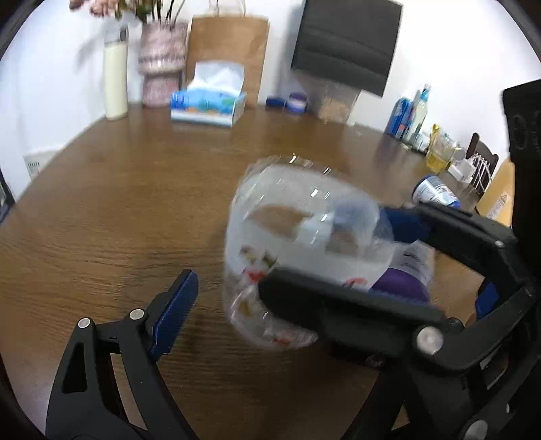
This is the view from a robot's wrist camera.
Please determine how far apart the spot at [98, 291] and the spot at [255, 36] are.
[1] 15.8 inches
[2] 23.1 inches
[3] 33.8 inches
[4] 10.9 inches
[2] 23.1 inches
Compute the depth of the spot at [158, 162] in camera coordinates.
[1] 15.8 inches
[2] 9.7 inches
[2] 9.7 inches
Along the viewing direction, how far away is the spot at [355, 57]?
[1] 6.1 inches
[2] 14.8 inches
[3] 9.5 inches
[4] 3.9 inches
[2] 14.8 inches
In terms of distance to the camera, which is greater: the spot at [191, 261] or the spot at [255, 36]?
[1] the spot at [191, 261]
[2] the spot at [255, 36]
[2] the spot at [255, 36]
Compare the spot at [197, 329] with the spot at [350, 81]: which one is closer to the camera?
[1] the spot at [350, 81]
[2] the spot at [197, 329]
[2] the spot at [197, 329]
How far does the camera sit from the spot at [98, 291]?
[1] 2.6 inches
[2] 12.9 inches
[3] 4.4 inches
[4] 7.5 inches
[3] 4.4 inches
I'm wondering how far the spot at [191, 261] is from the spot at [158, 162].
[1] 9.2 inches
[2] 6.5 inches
[2] 6.5 inches
